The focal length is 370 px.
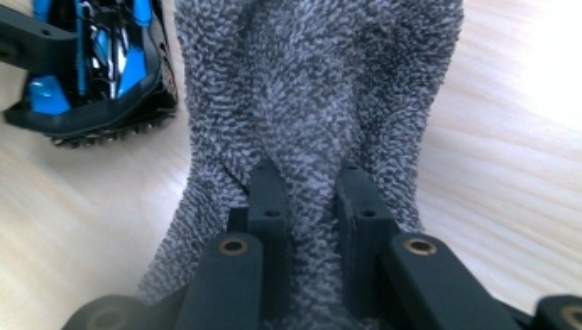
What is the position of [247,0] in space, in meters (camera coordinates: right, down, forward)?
(-0.011, -0.043, 0.096)

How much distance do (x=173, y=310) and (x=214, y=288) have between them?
12 millimetres

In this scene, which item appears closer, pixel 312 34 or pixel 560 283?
pixel 312 34

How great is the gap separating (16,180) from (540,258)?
230 mm

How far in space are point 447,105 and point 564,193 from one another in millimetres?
59

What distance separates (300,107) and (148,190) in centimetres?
9.7

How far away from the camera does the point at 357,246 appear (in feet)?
0.252

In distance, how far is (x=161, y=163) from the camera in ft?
0.554

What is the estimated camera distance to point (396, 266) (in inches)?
2.67

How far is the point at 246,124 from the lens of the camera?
0.103 meters

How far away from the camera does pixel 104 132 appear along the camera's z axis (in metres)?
0.155

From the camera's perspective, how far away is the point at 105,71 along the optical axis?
0.159 m

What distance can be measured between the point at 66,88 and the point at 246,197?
0.370 feet

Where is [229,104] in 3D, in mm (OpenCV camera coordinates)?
(-17, -17, 101)

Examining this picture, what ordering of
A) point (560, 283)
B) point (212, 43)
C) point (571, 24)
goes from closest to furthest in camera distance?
point (212, 43) → point (560, 283) → point (571, 24)

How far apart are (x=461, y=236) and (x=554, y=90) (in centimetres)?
8.9

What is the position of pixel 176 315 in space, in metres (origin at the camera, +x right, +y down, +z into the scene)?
(-0.020, 0.027, 0.064)

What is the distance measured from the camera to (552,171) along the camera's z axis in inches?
6.33

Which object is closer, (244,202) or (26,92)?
(244,202)

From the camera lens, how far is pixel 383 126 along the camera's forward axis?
0.105 m

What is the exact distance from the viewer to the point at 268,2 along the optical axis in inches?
3.90

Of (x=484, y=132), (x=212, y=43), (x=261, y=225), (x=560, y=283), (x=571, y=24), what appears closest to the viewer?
(x=261, y=225)
